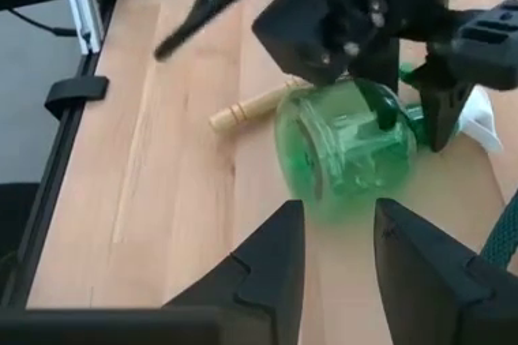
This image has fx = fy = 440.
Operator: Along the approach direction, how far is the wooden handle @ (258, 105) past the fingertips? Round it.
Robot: 25 cm
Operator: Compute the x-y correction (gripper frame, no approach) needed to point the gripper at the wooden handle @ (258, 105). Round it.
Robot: 4 cm left and 4 cm down
